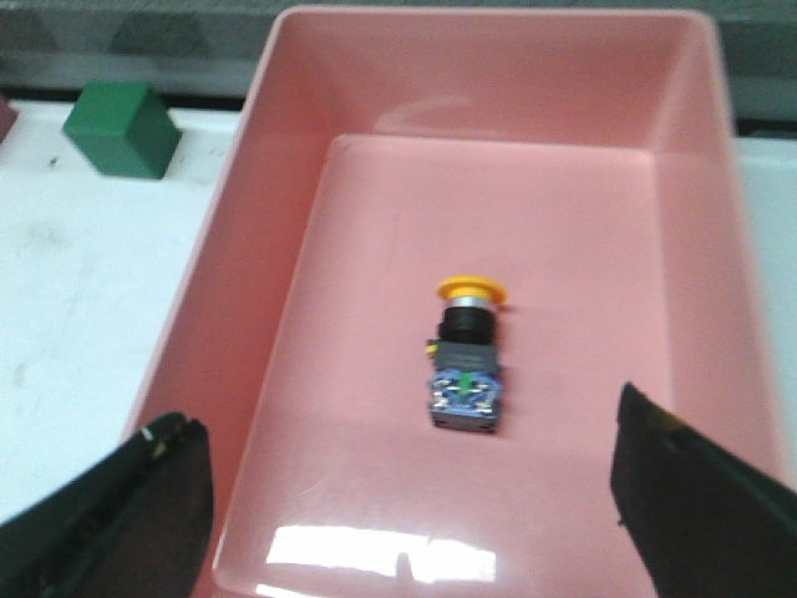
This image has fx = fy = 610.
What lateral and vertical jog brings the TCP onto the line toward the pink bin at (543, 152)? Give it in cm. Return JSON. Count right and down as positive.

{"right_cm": 9.4, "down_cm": -0.9}

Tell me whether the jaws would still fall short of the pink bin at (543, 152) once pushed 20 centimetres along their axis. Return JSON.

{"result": true}

